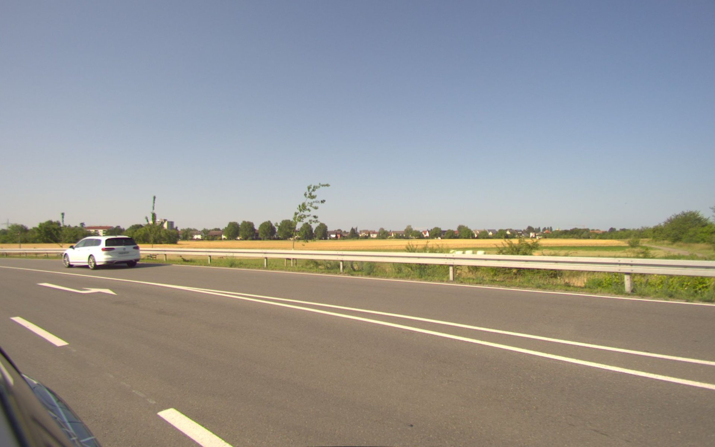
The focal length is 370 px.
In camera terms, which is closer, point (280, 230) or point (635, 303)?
point (635, 303)

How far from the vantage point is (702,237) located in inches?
2945

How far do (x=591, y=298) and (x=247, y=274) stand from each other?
10.5 metres

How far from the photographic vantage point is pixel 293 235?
795 inches

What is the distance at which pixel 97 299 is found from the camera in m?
8.84

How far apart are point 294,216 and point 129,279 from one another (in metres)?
9.53

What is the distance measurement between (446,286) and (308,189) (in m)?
12.4

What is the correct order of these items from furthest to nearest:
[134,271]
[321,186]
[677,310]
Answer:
[321,186]
[134,271]
[677,310]

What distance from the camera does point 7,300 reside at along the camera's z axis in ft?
28.9

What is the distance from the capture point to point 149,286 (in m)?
11.0

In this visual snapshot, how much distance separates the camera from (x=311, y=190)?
2046 centimetres

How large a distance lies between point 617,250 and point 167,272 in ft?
288

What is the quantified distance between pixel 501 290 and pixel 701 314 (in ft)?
11.3

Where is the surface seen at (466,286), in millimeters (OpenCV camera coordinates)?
(2886, 1585, 9398)

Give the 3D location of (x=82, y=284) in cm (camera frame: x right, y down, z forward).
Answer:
(-854, 192, 1177)

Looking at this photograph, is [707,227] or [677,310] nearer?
[677,310]

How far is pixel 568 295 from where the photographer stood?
7.80 meters

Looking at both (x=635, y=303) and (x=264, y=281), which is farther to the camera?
(x=264, y=281)

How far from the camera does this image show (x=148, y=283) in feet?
37.6

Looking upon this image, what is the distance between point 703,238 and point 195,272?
323ft

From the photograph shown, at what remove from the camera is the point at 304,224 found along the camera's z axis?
2072cm

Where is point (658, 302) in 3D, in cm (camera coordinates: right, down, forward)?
(574, 146, 695)

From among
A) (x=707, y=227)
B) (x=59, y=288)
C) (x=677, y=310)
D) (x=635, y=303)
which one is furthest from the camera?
(x=707, y=227)
